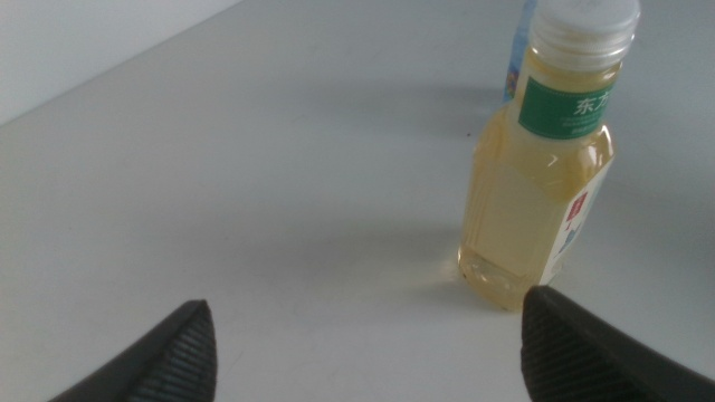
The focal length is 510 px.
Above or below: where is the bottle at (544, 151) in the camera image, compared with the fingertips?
The bottle at (544, 151) appears above the fingertips in the camera image.
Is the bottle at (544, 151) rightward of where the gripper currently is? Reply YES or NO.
YES
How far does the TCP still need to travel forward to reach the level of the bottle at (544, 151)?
That'd be 13.1 cm.
